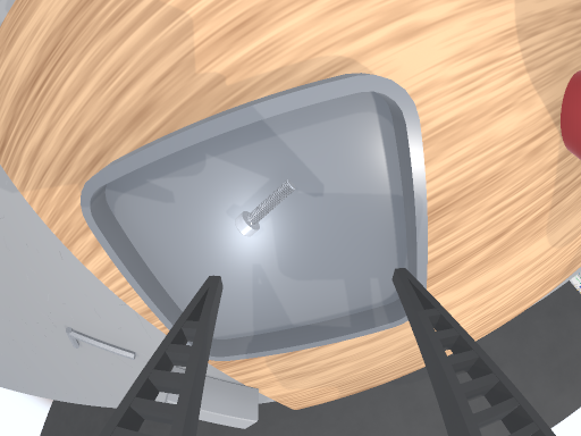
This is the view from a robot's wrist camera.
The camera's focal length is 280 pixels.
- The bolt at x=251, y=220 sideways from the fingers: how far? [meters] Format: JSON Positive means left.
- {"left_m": 0.024}
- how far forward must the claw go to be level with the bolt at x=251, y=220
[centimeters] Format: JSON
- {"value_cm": 3.7}
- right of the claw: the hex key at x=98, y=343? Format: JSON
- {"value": false}
